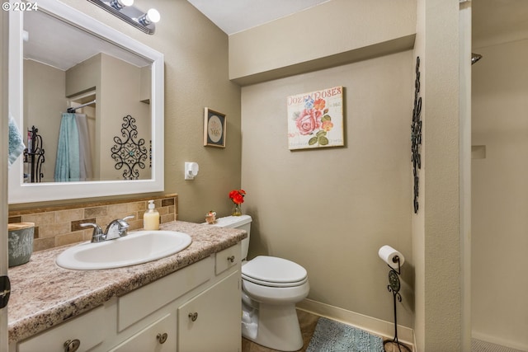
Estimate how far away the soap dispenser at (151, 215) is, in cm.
127.2
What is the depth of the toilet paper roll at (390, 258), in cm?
144.2
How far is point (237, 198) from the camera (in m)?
2.014
